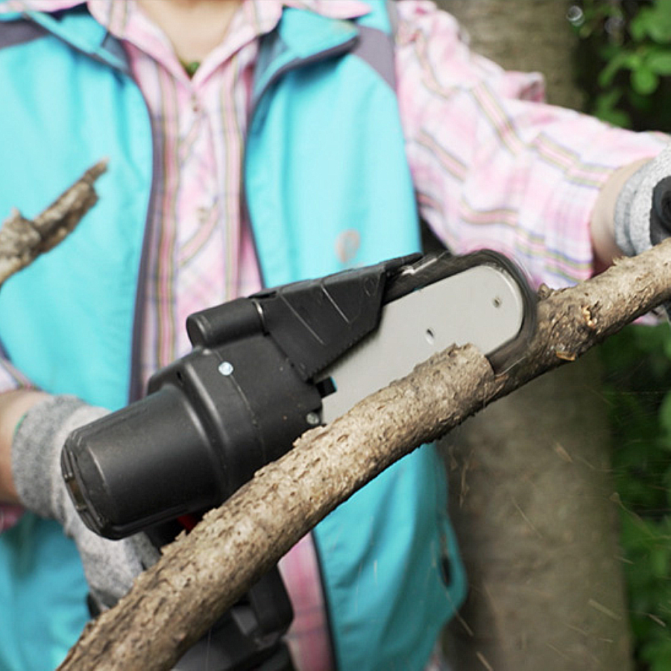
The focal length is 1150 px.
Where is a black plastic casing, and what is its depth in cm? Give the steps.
Pixel: (220, 402)
Edge pixels: (83, 519), (414, 256)
Apparent span = sqrt((414 - 83)^2 + (519 - 256)^2) = 423 px
True span ≈ 21.5 cm
Depth = focal length * true span / apparent span = 1150 * 21.5 / 423 = 58.5 cm
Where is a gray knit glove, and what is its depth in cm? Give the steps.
Pixel: (58, 505)
Edge pixels: (30, 411), (122, 596)
Apparent span = sqrt((122 - 30)^2 + (596 - 411)^2) = 207 px
True span ≈ 13.3 cm
Depth = focal length * true span / apparent span = 1150 * 13.3 / 207 = 73.9 cm
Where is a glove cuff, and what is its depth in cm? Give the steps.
Pixel: (46, 452)
Edge pixels: (34, 512), (60, 396)
Apparent span = sqrt((60 - 34)^2 + (512 - 396)^2) = 119 px
True span ≈ 7.8 cm
Depth = focal length * true span / apparent span = 1150 * 7.8 / 119 = 75.4 cm
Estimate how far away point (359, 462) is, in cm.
50.6
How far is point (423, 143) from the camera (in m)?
0.899
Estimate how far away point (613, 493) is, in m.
0.560
